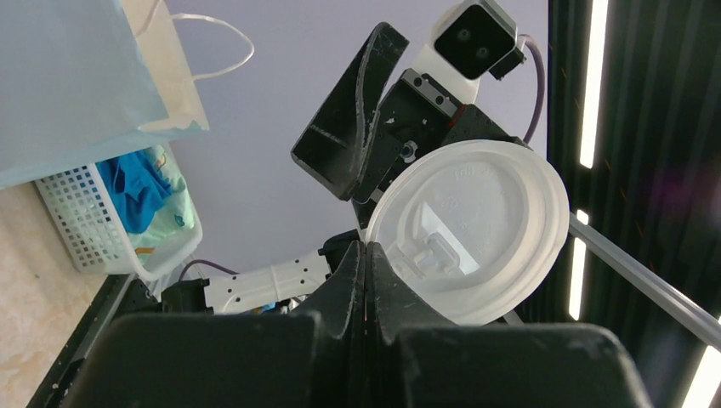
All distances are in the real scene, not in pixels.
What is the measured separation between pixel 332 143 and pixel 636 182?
8.233 ft

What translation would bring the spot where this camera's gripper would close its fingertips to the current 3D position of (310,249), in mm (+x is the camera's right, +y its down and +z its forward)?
(-144, 97, 799)

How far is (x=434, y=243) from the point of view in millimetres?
162

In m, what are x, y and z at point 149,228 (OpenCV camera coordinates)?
(-0.403, 0.045, 0.676)

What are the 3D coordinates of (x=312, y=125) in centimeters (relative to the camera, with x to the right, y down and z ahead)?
(-3.4, -5.0, 23.1)

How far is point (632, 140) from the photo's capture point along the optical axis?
207.8 cm

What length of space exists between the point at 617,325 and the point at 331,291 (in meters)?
3.322

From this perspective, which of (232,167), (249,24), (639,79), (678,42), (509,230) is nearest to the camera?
(509,230)

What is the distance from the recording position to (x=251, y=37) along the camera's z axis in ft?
2.278

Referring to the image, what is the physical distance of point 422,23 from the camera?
2.423ft

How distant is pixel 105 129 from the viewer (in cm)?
34.8

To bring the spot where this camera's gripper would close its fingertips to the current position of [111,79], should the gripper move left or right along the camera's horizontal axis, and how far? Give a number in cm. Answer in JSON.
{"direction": "left", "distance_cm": 23.5}

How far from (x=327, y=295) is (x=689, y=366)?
306.2 centimetres

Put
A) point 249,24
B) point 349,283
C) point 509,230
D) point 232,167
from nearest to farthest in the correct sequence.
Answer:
1. point 349,283
2. point 509,230
3. point 249,24
4. point 232,167

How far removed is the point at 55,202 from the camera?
0.500 metres

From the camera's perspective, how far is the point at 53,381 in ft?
1.455

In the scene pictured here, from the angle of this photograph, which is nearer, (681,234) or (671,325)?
(681,234)

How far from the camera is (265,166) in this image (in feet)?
2.696

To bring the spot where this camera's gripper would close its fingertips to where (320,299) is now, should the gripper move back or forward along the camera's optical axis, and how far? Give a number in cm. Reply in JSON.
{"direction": "back", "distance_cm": 6.1}

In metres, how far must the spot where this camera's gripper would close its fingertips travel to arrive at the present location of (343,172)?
0.050

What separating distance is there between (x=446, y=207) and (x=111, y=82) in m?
0.342

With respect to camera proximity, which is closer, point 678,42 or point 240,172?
point 240,172

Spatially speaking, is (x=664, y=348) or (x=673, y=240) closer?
(x=673, y=240)

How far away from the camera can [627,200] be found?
224.4 centimetres

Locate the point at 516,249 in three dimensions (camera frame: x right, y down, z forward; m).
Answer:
(0.068, 0.021, 0.167)

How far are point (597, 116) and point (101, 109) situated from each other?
8.341 ft

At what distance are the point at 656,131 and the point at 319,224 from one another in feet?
6.508
